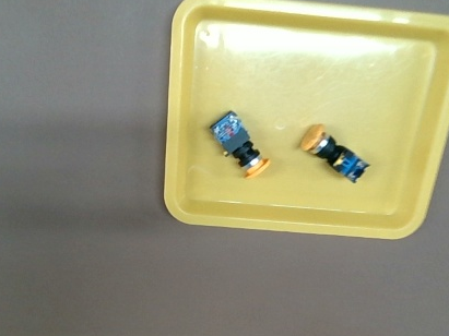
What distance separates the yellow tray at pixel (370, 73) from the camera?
Approx. 49.7cm
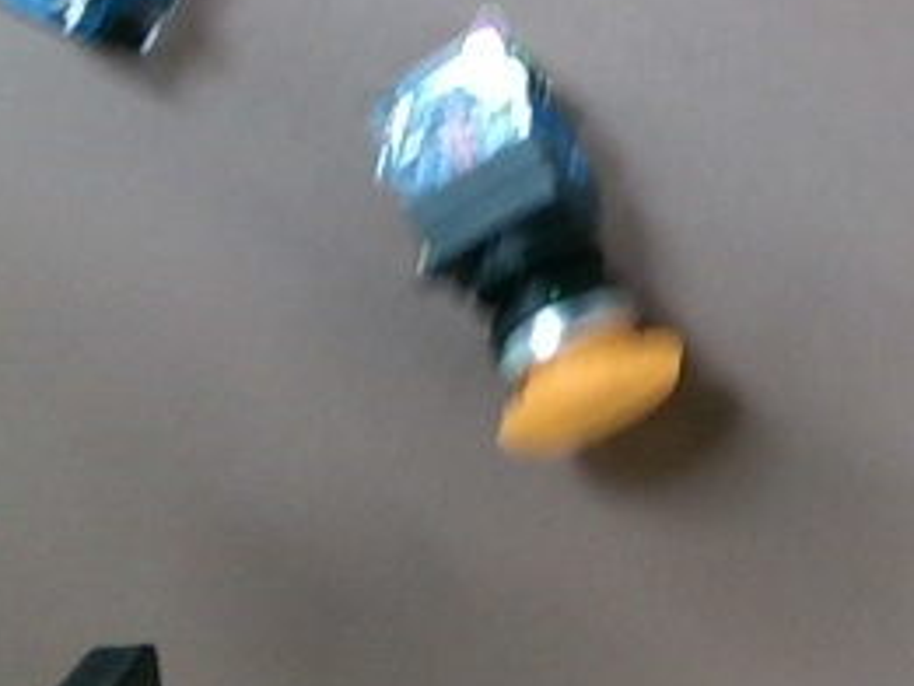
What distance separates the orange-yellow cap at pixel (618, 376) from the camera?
Approx. 25.1cm
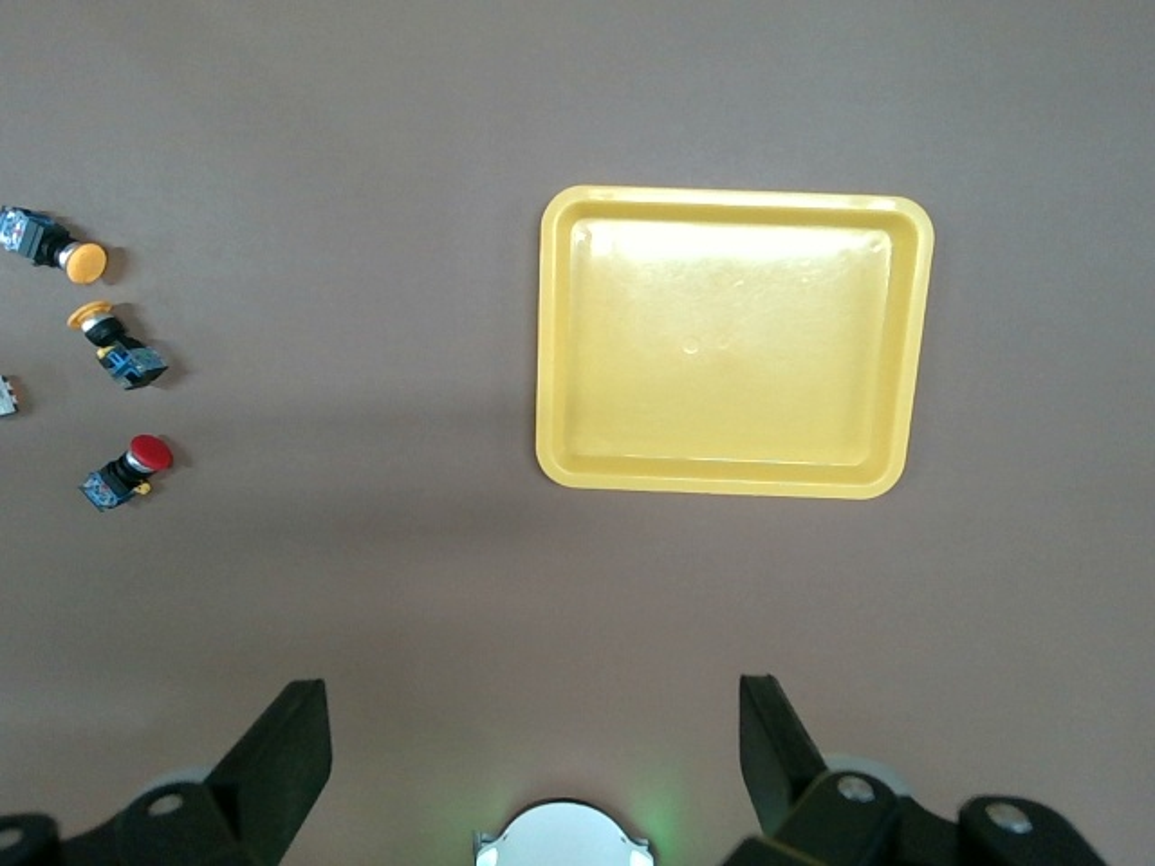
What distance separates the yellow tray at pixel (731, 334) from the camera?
Approx. 62.9cm
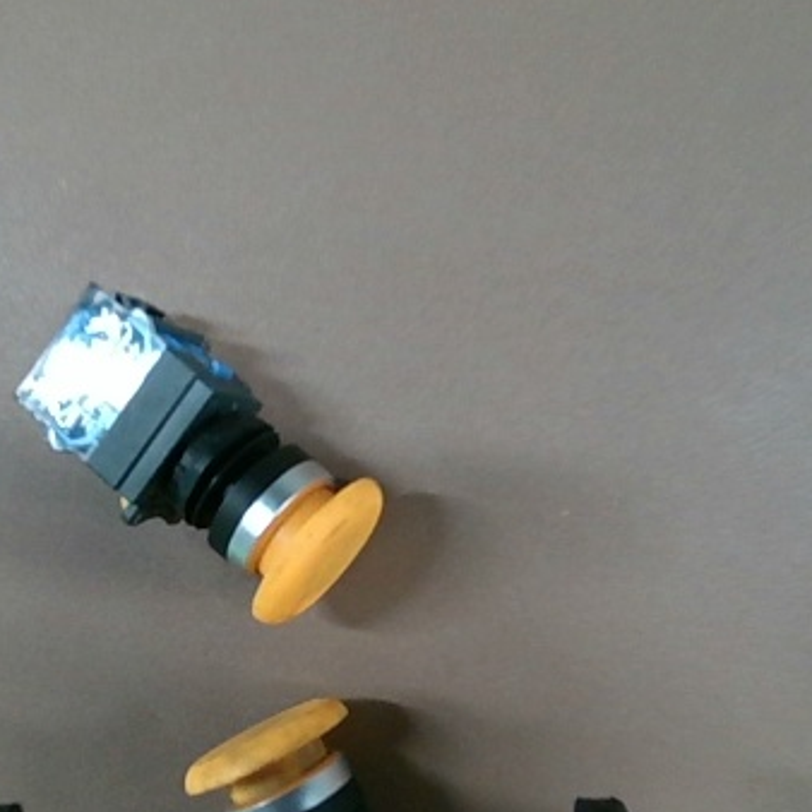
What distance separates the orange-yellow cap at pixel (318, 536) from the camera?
Approx. 18.4cm
